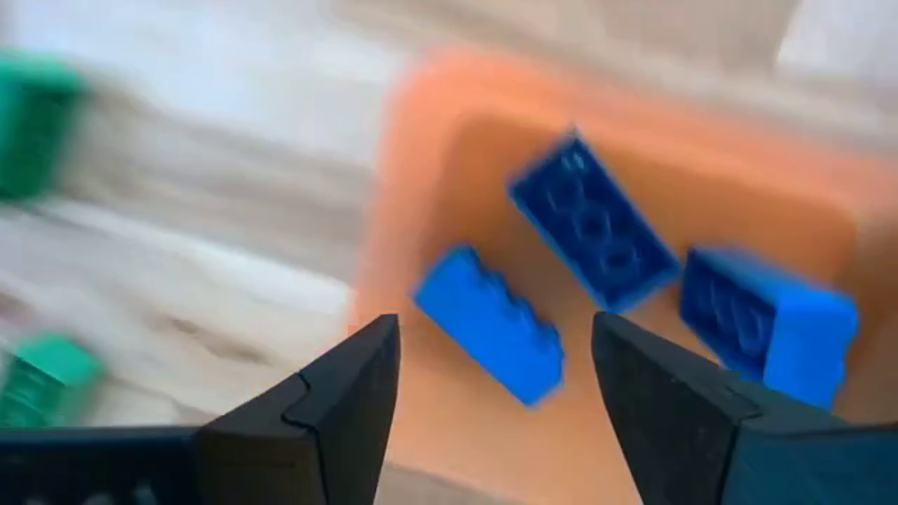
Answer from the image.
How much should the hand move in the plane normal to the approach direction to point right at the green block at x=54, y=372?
Go 20.5 centimetres left and 7.4 centimetres down.
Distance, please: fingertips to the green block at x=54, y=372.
It's 23.5 centimetres.
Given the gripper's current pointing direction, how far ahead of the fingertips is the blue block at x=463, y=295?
5.6 centimetres forward.
